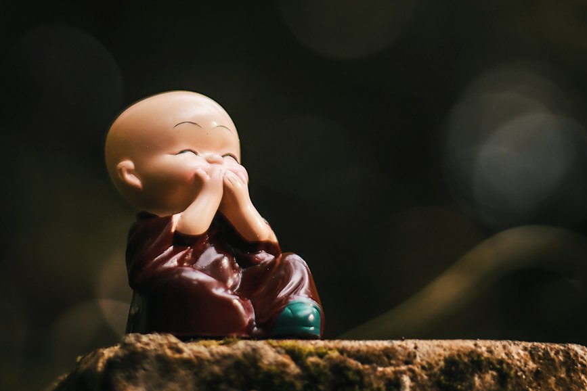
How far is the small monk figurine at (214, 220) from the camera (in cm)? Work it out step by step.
Opposite edges: (197, 93), (197, 338)
Real size ≈ 4.3 cm
Apparent size = 338 - 93 = 245 px
Focal length ≈ 3550 px
Distance from the camera = focal length * real size / apparent size = 3550 * 4.3 / 245 = 62.3 cm
